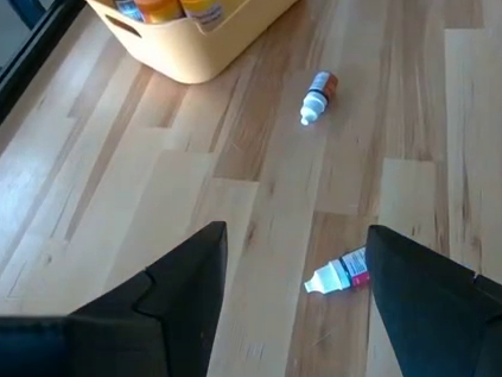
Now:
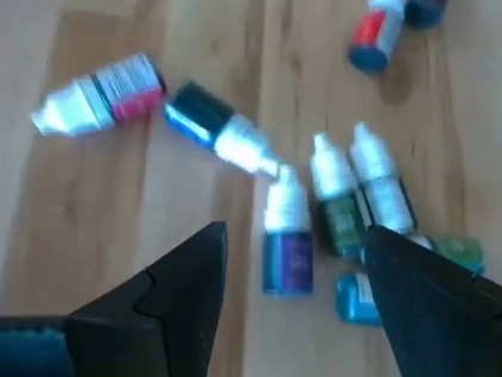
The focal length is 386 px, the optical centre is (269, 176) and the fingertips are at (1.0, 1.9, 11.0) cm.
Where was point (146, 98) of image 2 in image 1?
[372, 273]
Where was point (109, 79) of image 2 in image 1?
[349, 259]
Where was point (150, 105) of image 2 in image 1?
[372, 278]
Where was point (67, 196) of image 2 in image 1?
[320, 336]
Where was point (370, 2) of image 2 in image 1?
out of view
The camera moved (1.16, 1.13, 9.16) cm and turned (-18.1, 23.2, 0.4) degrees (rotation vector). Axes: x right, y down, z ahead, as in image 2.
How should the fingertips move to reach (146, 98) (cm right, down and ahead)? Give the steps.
Match in image 1: (372, 273)
Lens distortion: small
Corrected for the turn = (372, 273) rotated by (18.1, -23.2, -0.4) degrees = (211, 147)
Disparity in x = 211 − 146 = 65 px
Pixels from centre = 211 − 269 = -58 px
Depth = (focal length × move right − pixels from centre × move ahead) ÷ disparity = (386 × 1.16 − (-58) × 9.16) ÷ 65 = (447.76 − (-531.28)) ÷ 65 = 979.04 ÷ 65 = 15.1 cm
Right of the camera = (x − centre x) × depth ÷ focal length = (146 − 269) × 15.1 ÷ 386 = -4.8 cm
Down from the camera = (y − centre y) × depth ÷ focal length = (98 − 176) × 15.1 ÷ 386 = -3.1 cm
Offset = (right, down, depth) − fingertips = (-4.8, -3.1, 15.1) − (1.0, 1.9, 11.0) = (-5.8, -5.0, 4.1) cm
Would closing now pinch that exact spot? no
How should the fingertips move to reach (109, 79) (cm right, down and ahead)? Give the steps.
Match in image 1: (349, 259)
Lens distortion: small
Corrected for the turn = (349, 259) rotated by (18.1, -23.2, -0.4) degrees = (189, 134)
Disparity in x = 189 − 109 = 80 px
Pixels from centre = 189 − 269 = -80 px
Depth = (focal length × move right − pixels from centre × move ahead) ÷ disparity = (386 × 1.16 − (-80) × 9.16) ÷ 80 = (447.76 − (-732.8)) ÷ 80 = 1180.56 ÷ 80 = 14.8 cm
Right of the camera = (x − centre x) × depth ÷ focal length = (109 − 269) × 14.8 ÷ 386 = -6.1 cm
Down from the camera = (y − centre y) × depth ÷ focal length = (79 − 176) × 14.8 ÷ 386 = -3.7 cm
Offset = (right, down, depth) − fingertips = (-6.1, -3.7, 14.8) − (1.0, 1.9, 11.0) = (-7.1, -5.6, 3.8) cm
Would closing now pinch that exact spot? no
